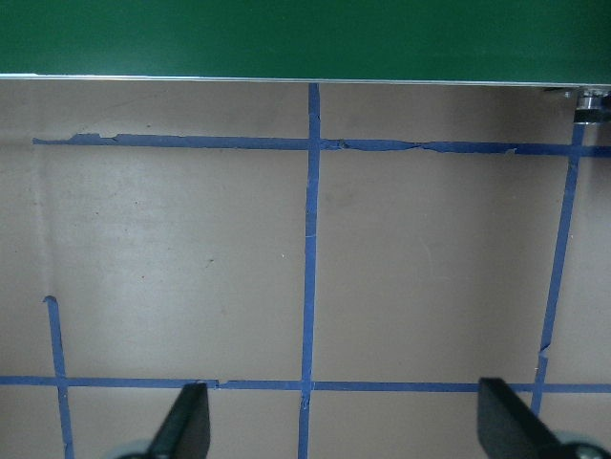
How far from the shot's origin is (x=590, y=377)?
1.493ft

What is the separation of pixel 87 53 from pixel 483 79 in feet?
0.927

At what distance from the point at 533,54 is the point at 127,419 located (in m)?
0.493

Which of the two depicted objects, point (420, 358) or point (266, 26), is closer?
point (266, 26)

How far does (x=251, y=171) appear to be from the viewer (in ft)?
1.325

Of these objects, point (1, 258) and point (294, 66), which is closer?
point (294, 66)

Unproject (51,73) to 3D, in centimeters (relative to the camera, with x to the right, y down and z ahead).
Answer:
(-18.2, -11.1, 31.4)

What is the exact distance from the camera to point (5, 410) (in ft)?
1.485

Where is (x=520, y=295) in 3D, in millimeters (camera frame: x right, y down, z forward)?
(209, 65, 435)

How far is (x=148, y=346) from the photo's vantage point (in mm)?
440

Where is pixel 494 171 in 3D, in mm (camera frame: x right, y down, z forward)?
(171, -53, 407)

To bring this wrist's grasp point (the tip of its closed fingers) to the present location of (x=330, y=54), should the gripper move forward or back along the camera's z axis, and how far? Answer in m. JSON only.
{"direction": "forward", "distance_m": 0.154}

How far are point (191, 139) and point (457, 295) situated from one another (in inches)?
11.46

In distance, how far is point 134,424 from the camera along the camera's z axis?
18.05 inches

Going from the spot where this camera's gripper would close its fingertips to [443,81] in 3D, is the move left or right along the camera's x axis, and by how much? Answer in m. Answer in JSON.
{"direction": "right", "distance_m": 0.086}

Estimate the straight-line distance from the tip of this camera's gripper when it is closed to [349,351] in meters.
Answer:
0.293

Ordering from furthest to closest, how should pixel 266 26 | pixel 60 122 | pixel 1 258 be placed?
pixel 1 258 > pixel 60 122 > pixel 266 26

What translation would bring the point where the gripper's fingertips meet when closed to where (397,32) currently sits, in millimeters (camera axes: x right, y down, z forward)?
(52, -196, 153)

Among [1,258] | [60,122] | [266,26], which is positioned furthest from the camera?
[1,258]

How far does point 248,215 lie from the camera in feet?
1.354

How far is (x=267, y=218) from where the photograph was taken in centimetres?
41.3

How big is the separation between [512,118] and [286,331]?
11.35 inches

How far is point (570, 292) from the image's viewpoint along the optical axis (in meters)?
0.434

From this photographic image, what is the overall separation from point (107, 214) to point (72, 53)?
149 millimetres

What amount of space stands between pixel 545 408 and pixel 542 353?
0.212ft

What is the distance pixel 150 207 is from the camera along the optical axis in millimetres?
409
